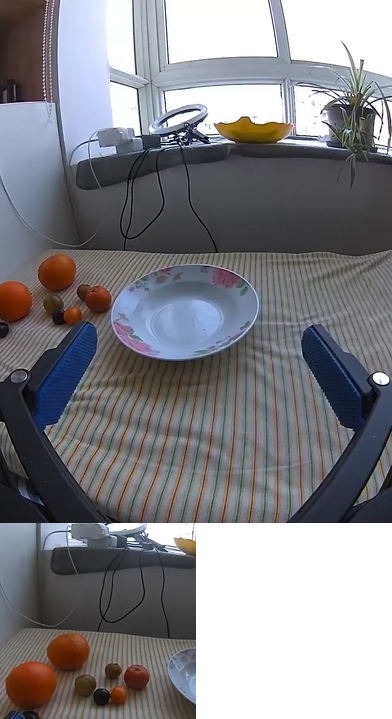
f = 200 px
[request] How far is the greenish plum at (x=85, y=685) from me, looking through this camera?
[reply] 11.2 inches
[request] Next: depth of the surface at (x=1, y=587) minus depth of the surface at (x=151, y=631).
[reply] -7.6 inches
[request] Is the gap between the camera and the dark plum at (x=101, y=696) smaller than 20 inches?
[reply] yep
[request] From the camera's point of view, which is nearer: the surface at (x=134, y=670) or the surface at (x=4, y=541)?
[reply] the surface at (x=134, y=670)
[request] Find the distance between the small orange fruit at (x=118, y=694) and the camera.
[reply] 10.7 inches
